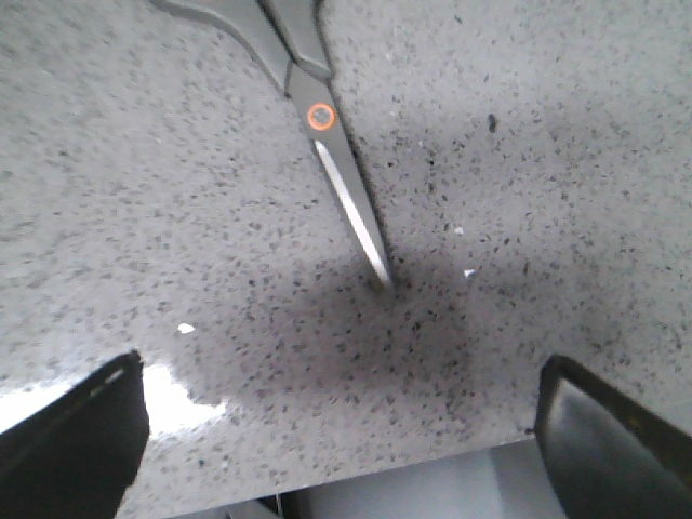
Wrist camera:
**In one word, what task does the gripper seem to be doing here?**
Grasping

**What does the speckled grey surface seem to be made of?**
It seems to be made of stone or a stone-like material, such as granite.

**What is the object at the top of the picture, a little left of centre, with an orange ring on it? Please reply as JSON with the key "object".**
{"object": "scissors"}

**is the camera less than 0.1 m away from the scissors at (x=325, y=142)
Answer in JSON.**
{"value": false}

**Tell me the distance from the camera to the spot at (x=329, y=264). (in m) Answer in JSON.**
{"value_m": 0.213}

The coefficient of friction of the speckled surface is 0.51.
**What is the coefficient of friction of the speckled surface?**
The speckled surface has a coefficient of friction of 0.51.

**The spot at (x=26, y=262): how much farther than the spot at (x=544, y=452) (m)? Answer in JSON.**
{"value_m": 0.085}

